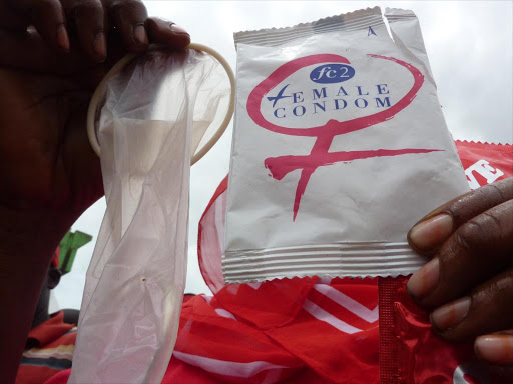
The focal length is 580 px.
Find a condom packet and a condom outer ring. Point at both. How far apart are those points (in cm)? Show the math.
Condom packet: pixel (334, 149), depth: about 23.1 cm
Condom outer ring: pixel (128, 60), depth: about 29.2 cm
Difference across the image: about 10.7 cm
Depth difference = 29.2 - 23.1 = 6.1 cm
Straight-line distance = sqrt(difference across the image^2 + depth difference^2) = sqrt(10.7^2 + 6.1^2) = 12.3 cm
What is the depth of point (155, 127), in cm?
26.2
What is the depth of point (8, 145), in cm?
29.3
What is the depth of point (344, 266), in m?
0.214
